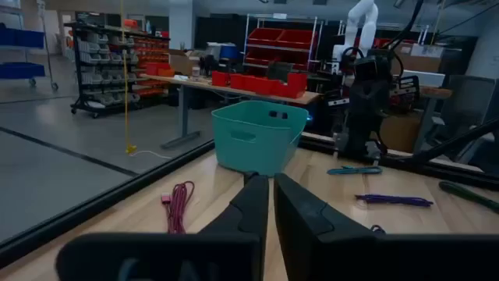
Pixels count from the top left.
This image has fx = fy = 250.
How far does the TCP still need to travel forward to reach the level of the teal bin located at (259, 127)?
38.4 centimetres

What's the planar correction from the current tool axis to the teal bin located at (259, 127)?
0.4 centimetres to the right; 8.7 centimetres down

